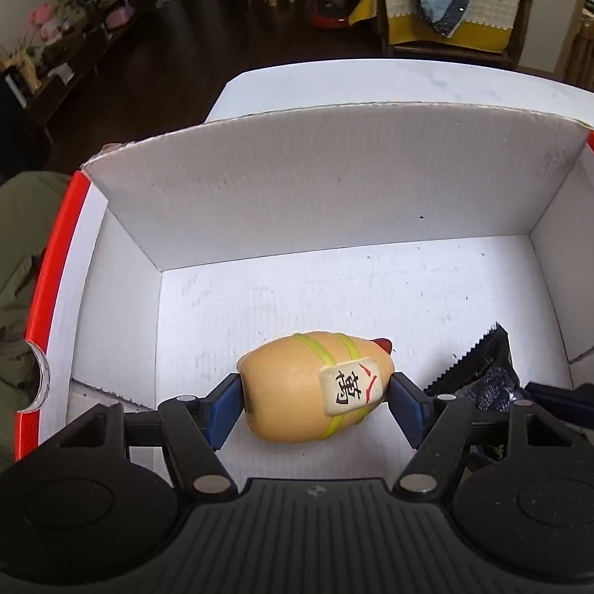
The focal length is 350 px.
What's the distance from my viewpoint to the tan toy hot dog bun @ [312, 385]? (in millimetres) 130 mm.
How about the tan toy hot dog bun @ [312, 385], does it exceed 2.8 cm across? Yes.
